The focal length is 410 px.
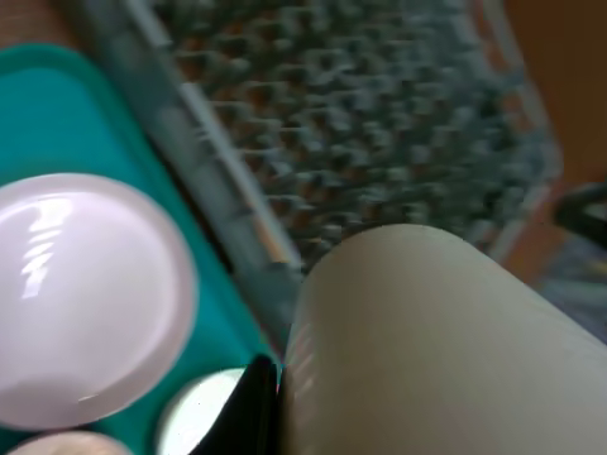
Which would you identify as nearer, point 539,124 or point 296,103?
point 296,103

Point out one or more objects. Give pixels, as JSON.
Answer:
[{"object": "cup", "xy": [458, 354]}]

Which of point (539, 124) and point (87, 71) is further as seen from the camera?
point (539, 124)

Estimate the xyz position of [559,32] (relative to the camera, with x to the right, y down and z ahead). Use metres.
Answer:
(0.425, -0.325, 0.699)

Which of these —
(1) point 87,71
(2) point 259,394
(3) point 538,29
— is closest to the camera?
(2) point 259,394

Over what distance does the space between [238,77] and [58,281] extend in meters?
0.249

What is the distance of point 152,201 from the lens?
0.354 metres

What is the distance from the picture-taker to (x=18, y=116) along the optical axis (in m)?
0.303

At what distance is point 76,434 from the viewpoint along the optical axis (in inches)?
11.20

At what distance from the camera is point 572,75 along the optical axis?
0.714 m

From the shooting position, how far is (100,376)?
0.315 meters

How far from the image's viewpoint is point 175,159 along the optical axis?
1.122 ft

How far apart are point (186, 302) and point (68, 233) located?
0.112 m

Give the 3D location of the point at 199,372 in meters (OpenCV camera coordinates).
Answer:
(-0.094, 0.131, 0.366)

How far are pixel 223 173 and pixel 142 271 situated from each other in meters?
0.112

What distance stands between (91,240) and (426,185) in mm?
400

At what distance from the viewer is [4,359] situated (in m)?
0.279

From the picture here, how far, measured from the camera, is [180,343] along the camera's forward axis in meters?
0.347
